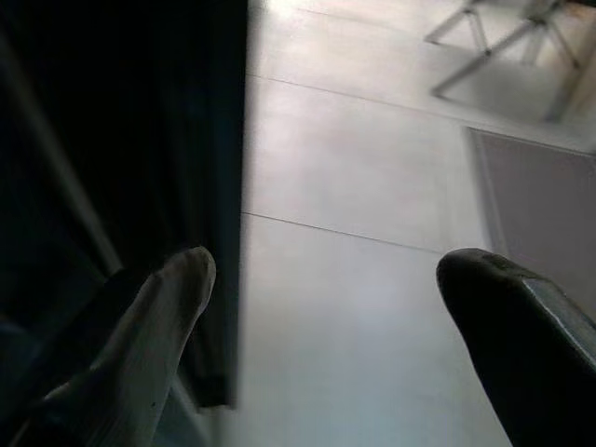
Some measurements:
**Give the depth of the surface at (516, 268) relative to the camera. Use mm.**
Approximately 80 mm.

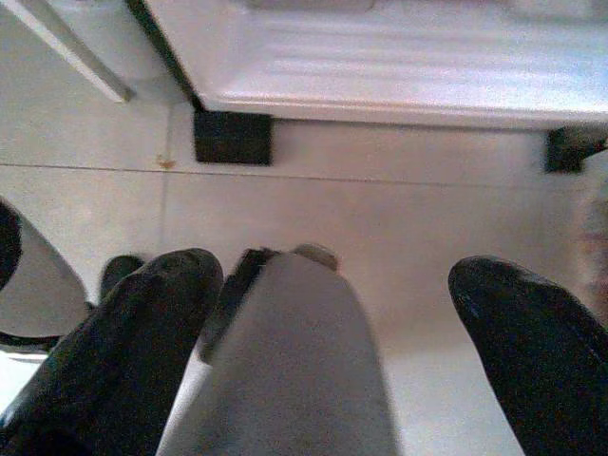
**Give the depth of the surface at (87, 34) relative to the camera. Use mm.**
Approximately 382 mm.

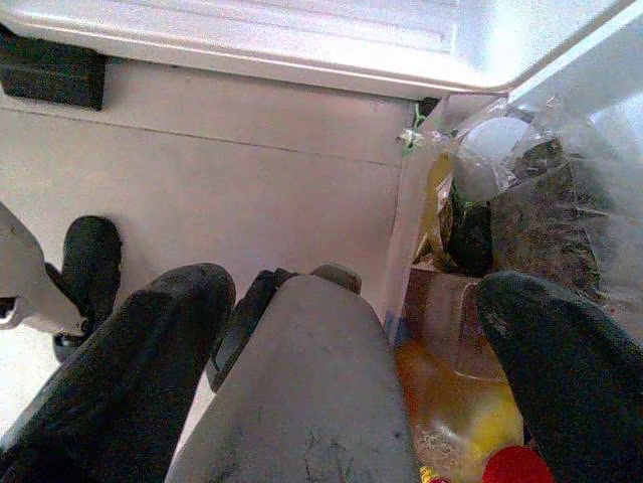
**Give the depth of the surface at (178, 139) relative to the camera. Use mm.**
Approximately 546 mm.

